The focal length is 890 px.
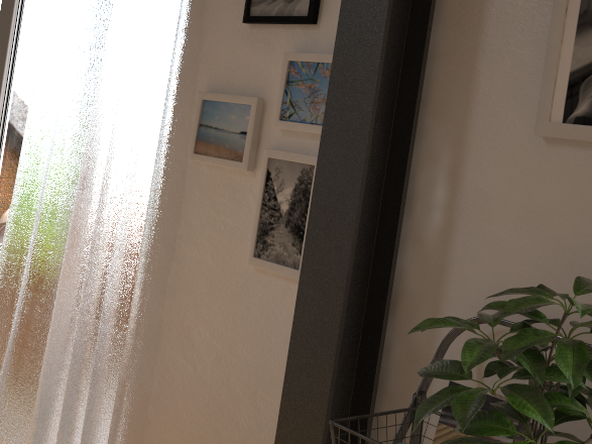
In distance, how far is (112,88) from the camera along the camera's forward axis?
263 centimetres

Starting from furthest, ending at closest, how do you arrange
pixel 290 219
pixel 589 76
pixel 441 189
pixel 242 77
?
pixel 242 77, pixel 290 219, pixel 441 189, pixel 589 76

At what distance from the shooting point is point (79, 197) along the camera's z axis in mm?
2644

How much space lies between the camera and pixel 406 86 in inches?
70.8

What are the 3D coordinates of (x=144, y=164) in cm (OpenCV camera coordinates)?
(-42, -16, 250)

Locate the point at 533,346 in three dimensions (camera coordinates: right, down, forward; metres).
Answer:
(0.33, 0.17, 1.24)

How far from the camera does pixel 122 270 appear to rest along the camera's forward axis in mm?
2511

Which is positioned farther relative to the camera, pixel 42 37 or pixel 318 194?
pixel 42 37

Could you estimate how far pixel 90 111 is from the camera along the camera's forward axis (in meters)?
2.72

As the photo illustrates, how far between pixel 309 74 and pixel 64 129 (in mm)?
964

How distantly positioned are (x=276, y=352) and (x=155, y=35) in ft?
3.15

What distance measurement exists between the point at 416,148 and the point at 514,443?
744 mm

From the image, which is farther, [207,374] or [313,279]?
[207,374]

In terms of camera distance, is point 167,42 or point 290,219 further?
point 167,42

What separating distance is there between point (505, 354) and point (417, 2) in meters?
0.85

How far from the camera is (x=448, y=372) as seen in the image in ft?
4.22

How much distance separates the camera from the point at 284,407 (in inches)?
72.2

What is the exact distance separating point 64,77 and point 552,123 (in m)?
1.63

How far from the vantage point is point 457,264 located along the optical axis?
174 centimetres

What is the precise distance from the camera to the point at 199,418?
7.60 ft

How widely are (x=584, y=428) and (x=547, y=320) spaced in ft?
1.17

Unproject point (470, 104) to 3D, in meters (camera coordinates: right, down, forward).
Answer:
(0.34, -0.23, 1.74)

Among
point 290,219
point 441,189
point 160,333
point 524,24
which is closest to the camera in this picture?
point 524,24
